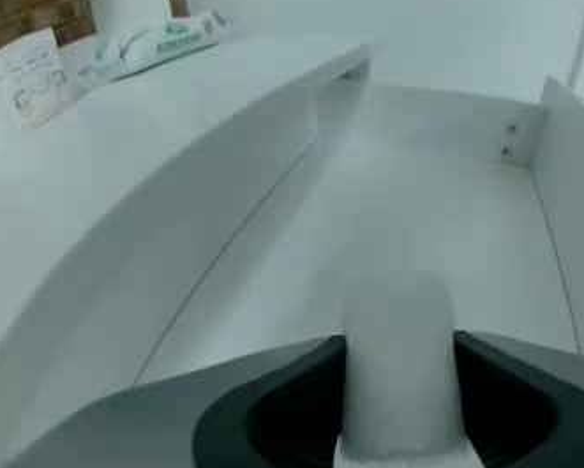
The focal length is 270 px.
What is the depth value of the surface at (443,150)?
256 mm

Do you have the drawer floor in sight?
yes

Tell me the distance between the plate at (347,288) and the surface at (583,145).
There isn't a plate in this view.

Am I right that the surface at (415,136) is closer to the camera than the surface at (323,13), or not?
yes

